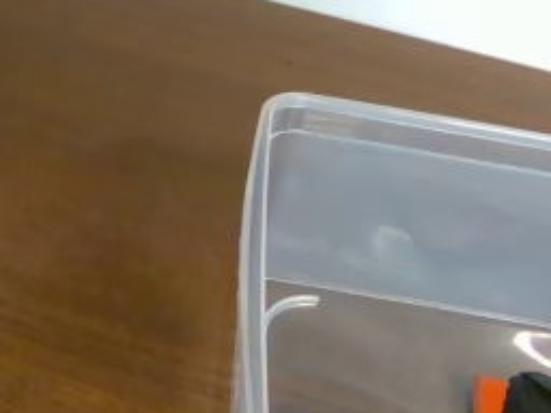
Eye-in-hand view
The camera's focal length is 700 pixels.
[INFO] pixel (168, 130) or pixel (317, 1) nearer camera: Pixel (168, 130)
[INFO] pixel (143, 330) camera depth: 307 mm
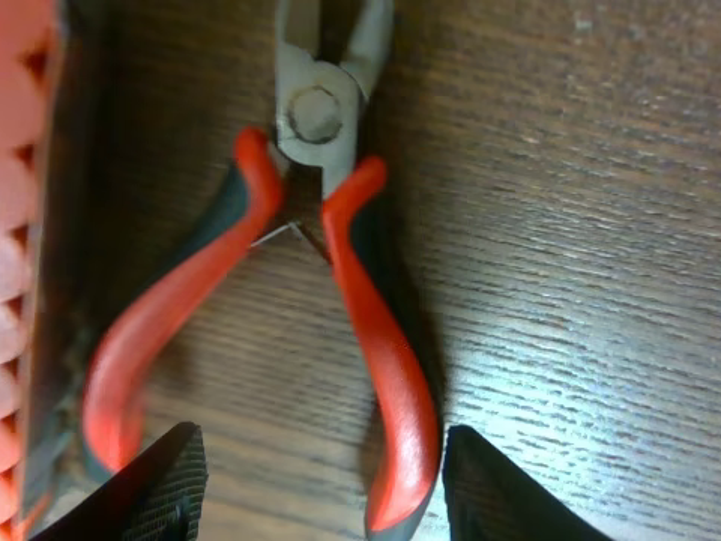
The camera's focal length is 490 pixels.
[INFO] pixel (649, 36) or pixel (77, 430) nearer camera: Pixel (649, 36)
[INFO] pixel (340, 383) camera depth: 104 mm
